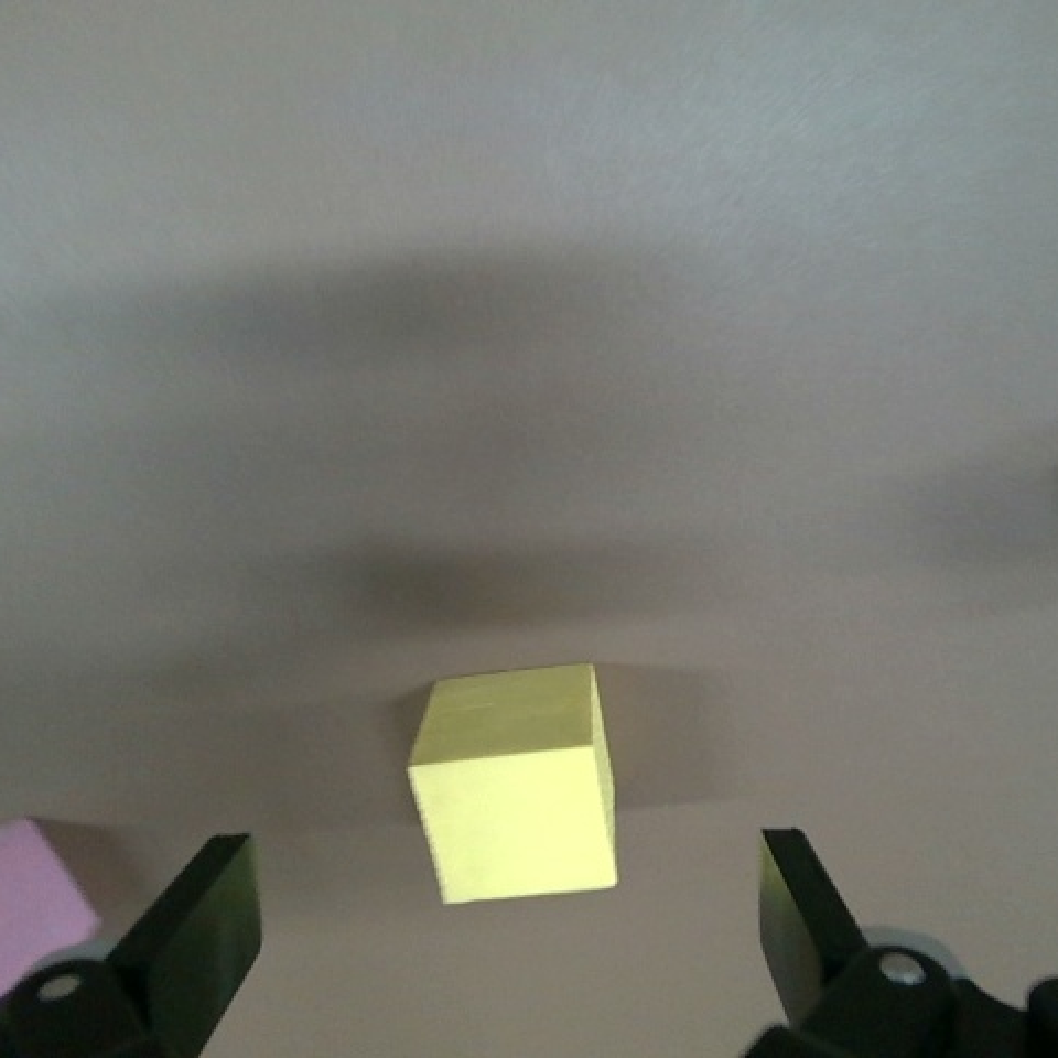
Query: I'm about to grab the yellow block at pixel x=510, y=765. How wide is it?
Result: Approximately 6.6 centimetres.
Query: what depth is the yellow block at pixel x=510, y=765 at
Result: Somewhere near 28.3 centimetres.
